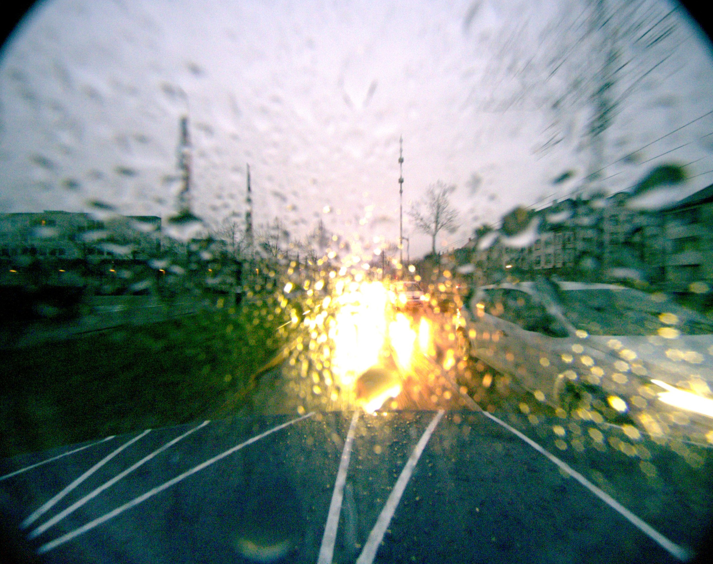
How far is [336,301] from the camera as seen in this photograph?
879 inches

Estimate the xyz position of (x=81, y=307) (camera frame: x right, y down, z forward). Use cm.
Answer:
(-1249, 104, 1130)

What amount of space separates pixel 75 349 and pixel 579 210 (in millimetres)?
27601

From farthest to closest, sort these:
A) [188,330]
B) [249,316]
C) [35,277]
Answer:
[35,277]
[249,316]
[188,330]

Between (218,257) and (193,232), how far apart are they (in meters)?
11.0

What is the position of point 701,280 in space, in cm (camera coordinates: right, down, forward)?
(3758, -47, 2735)

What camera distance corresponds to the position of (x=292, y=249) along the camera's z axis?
125ft

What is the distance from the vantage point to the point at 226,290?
41059 mm

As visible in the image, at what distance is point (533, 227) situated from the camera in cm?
5370

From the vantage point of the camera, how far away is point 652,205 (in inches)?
1926

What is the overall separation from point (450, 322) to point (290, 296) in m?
14.0

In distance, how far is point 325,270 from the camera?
129 feet

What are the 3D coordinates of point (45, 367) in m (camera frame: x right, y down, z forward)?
(-5.92, 1.56, 4.75)

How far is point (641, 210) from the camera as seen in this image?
45.0 m

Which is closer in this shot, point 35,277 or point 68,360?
point 68,360

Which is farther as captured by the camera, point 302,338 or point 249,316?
point 249,316

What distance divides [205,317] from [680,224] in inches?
1919

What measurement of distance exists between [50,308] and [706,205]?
53.6 meters

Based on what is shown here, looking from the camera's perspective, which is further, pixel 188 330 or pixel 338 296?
pixel 338 296

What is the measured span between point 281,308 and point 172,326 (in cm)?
650

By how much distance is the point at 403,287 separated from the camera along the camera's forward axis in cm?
1458

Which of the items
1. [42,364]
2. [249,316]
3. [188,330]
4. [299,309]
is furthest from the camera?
[299,309]

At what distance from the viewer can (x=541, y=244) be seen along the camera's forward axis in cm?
5135
